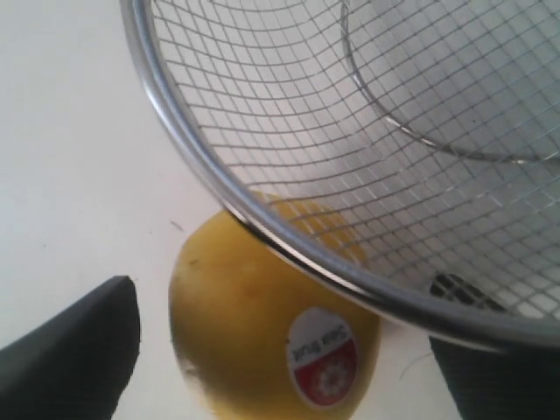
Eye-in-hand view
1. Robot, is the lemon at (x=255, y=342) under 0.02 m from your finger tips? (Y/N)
N
